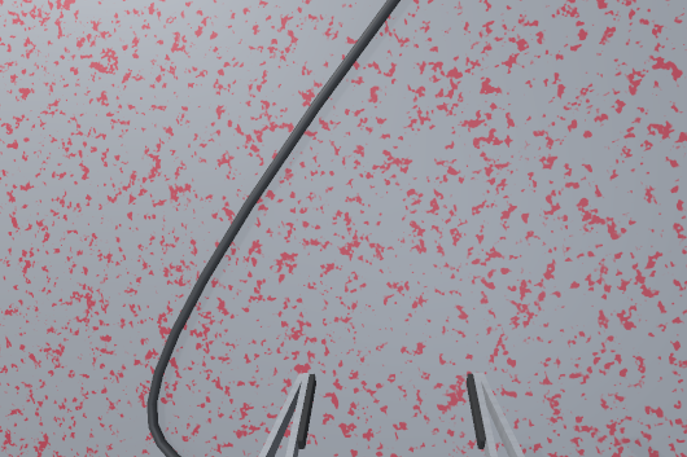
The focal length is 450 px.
1. tool tip to the surface at (284, 96), distance please
It measures 134 millimeters.
2. distance gripper fingertips→the surface at (36, 421)?
Approximately 202 millimeters.
